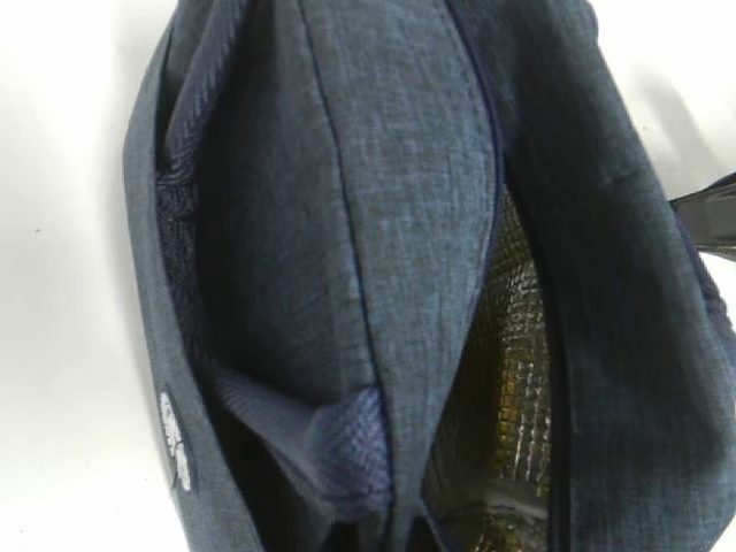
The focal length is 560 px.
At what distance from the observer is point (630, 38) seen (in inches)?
18.75

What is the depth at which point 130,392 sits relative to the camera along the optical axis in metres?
0.284

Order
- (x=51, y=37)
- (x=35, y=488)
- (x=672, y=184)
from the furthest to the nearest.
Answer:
(x=672, y=184) > (x=51, y=37) > (x=35, y=488)

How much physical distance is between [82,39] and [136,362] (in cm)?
18.9

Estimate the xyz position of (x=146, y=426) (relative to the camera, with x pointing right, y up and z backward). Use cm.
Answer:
(-11.0, -8.3, -28.2)

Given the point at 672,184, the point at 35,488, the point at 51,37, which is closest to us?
the point at 35,488

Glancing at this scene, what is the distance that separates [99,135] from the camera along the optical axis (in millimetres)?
316

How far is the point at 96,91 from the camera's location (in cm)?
32.2

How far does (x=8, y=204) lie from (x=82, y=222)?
3.5 centimetres

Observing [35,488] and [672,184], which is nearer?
[35,488]

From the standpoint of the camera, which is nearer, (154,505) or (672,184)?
(154,505)

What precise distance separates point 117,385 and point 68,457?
0.037 metres

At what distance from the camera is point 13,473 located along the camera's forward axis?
259 mm

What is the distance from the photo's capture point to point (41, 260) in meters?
0.289

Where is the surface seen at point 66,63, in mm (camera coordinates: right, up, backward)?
(-170, 109, -321)

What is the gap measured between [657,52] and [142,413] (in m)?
0.478

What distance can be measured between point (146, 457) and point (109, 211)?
129 millimetres

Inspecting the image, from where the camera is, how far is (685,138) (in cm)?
46.2

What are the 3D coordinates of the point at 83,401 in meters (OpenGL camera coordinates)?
(-0.138, -0.070, -0.277)

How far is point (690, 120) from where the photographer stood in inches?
18.51

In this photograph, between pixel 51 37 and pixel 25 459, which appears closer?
pixel 25 459

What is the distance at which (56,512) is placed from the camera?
0.261 m
